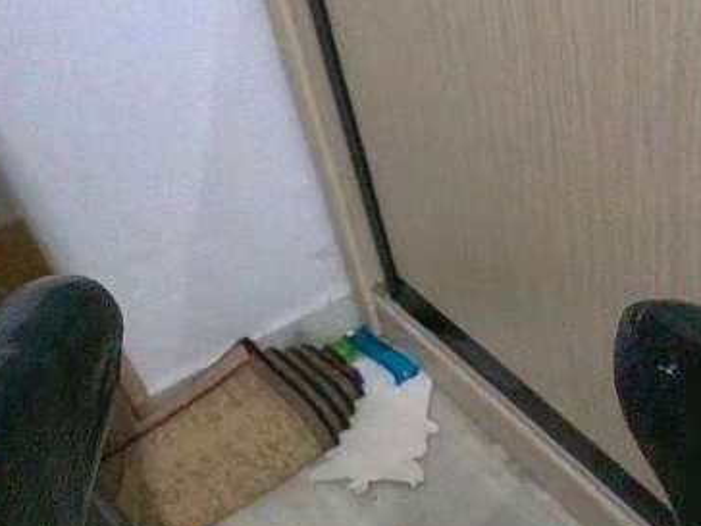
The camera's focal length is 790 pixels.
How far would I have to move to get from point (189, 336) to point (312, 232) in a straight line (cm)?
22.7cm
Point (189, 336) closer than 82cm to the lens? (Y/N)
N
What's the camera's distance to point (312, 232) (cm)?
112.0cm
